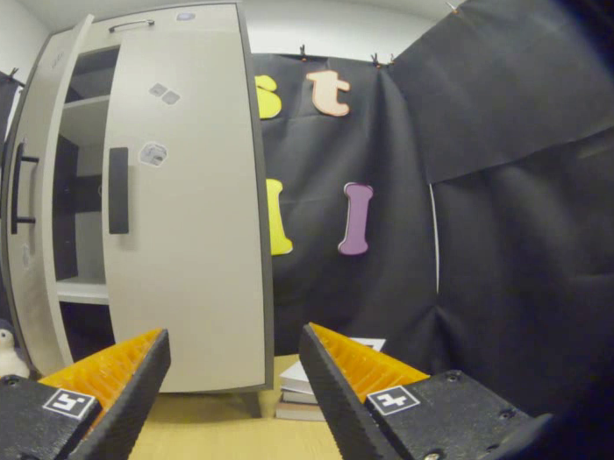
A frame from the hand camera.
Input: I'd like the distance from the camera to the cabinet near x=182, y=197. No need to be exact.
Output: 0.40 m
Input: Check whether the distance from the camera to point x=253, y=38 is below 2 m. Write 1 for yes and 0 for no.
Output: 1
